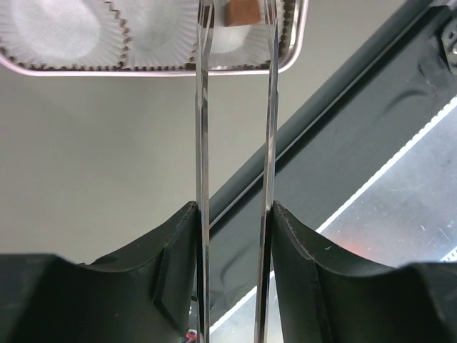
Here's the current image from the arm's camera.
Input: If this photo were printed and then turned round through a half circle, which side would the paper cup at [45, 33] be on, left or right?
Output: Right.
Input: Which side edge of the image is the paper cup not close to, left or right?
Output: Right.
